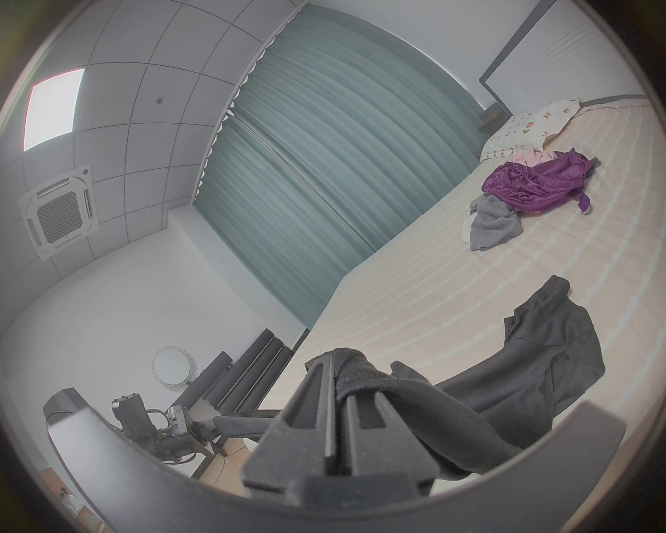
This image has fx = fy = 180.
the spot at pixel [308, 200] behind the spot at pixel [385, 262] (depth)	0.77 m
sensor-to-spot at pixel [242, 312] distance	2.40 m
the spot at pixel [312, 138] vs the spot at pixel [300, 281] farther	the spot at pixel [300, 281]
farther-by the spot at pixel [304, 203] vs the spot at pixel [455, 134]	0.75 m
3D dist the spot at pixel [300, 281] to the spot at pixel [242, 312]	0.99 m
range the spot at pixel [455, 134] to the spot at pixel [385, 262]	1.31 m
